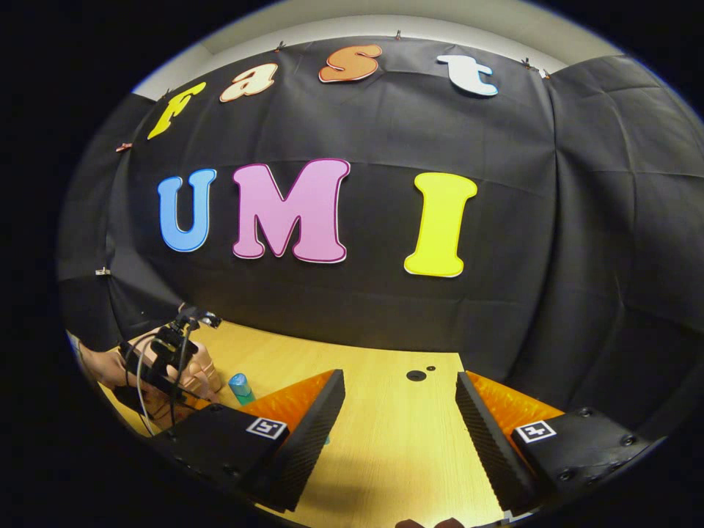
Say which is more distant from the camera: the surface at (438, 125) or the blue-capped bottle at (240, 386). The surface at (438, 125).
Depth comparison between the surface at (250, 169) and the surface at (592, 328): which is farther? The surface at (250, 169).
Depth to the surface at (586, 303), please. 36.9 cm.
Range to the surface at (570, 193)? 41.2 cm.
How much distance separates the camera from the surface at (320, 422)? 9.0 cm.
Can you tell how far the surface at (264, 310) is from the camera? 70.3 cm.
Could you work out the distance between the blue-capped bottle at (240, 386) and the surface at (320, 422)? 33.1 cm.
